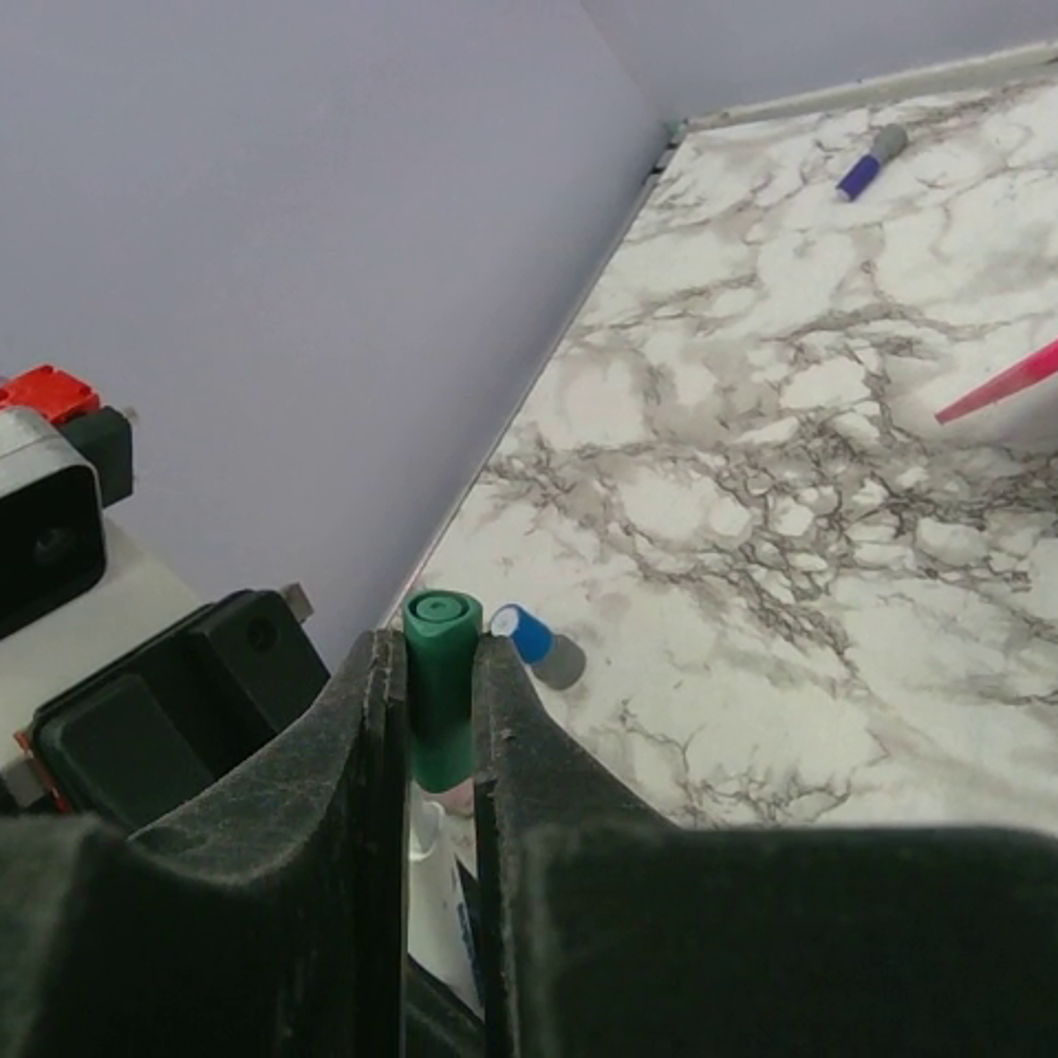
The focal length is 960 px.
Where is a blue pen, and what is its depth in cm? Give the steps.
Pixel: (891, 137)
Endpoints: (840, 192), (902, 129)
Apparent size = sqrt((902 - 840)**2 + (192 - 129)**2) = 88 px
True size ~ 6.1 cm
Depth = focal length * true size / apparent size = 960 * 6.1 / 88 = 66.5 cm
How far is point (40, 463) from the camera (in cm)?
18.9
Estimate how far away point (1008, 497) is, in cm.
48.2
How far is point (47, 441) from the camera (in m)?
0.19
